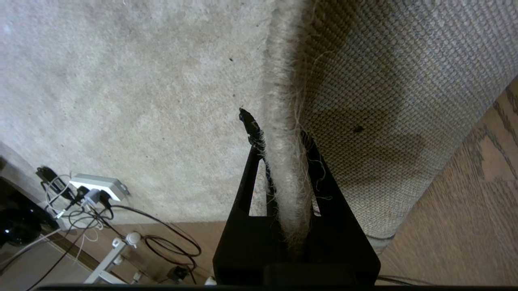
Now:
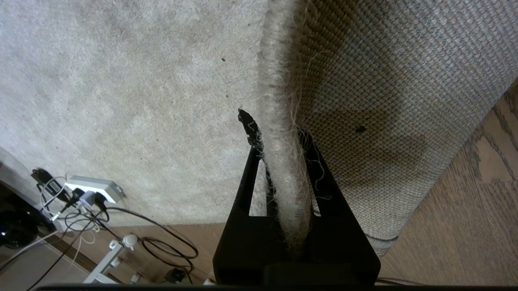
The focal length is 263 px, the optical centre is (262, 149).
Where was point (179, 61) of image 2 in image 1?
[187, 61]
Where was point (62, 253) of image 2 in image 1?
[65, 251]
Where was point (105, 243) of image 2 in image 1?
[108, 241]
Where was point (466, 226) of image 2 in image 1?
[469, 224]
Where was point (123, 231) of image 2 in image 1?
[126, 229]
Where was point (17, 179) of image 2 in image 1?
[21, 177]
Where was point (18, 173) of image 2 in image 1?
[22, 171]
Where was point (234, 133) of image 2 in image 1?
[241, 132]
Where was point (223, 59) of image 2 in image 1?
[231, 59]
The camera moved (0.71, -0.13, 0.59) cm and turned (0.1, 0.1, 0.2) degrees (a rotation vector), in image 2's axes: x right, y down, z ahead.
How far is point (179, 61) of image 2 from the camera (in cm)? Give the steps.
In image 1: (187, 61)
Lens distortion: small
Corrected for the turn = (187, 61) rotated by (-0.1, -0.1, -0.2) degrees = (186, 62)
Disparity in x = 186 - 179 = 7 px, too small to triangulate
Estimated depth: about 32.2 cm
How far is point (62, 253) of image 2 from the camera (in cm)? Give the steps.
In image 1: (65, 251)
Lens distortion: too large to triangulate
Estimated depth: about 135.2 cm
